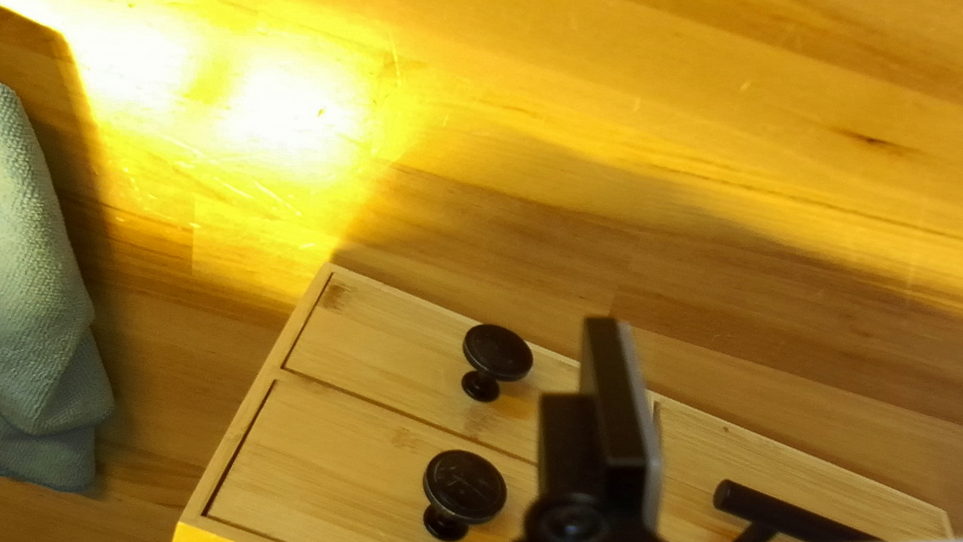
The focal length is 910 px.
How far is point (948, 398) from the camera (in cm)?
42.0
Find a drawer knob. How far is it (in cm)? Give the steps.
Position in the image: (497, 353)
Edges: (496, 399), (499, 325)
Apparent size = √((499 - 496)² + (399 - 325)²) = 74 px
Actual size ≈ 3.1 cm
Depth = focal length · actual size / apparent size = 910 · 3.1 / 74 = 38.1 cm
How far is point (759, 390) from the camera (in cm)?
43.1
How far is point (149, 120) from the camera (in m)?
0.389
